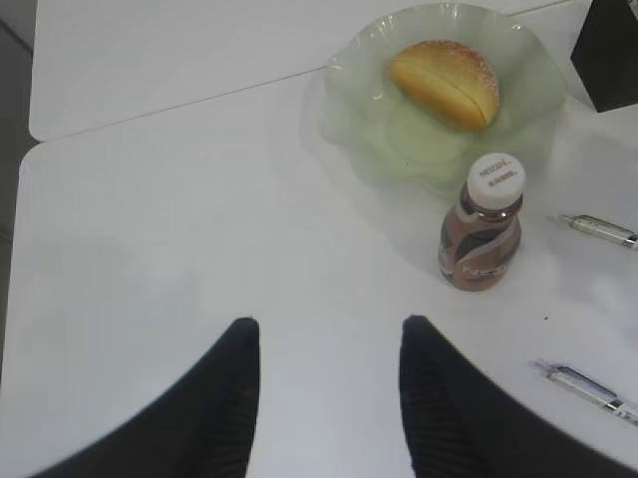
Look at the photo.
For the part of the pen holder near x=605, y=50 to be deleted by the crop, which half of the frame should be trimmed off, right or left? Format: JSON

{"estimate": "right"}

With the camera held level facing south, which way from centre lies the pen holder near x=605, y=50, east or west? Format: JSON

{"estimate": "west"}

